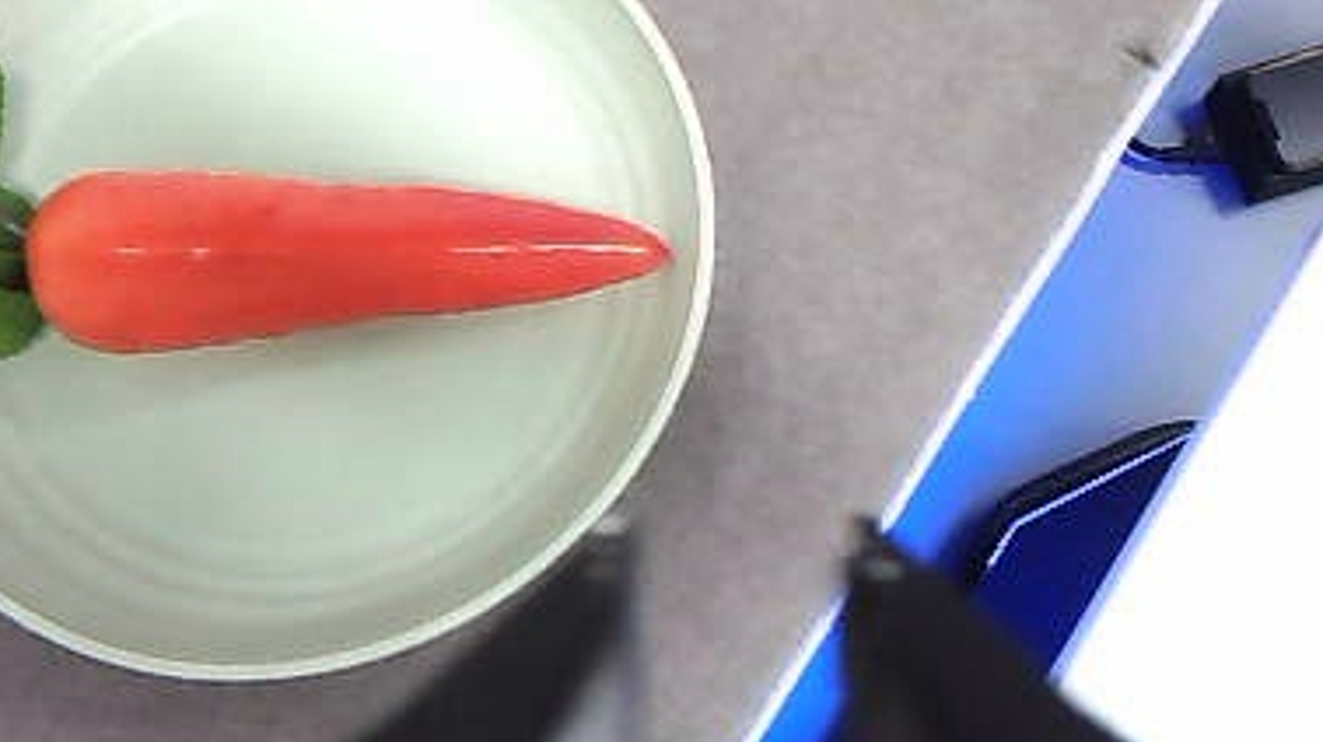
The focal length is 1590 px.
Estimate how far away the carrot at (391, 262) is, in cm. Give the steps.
True size ≈ 13.7 cm
Edges: (29, 262), (663, 262)
Apparent size = 663 - 29 = 634 px
Distance from the camera = focal length * true size / apparent size = 1590 * 13.7 / 634 = 34.4 cm
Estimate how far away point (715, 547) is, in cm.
36.6
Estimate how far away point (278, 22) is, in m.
0.402
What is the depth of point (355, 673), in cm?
35.9
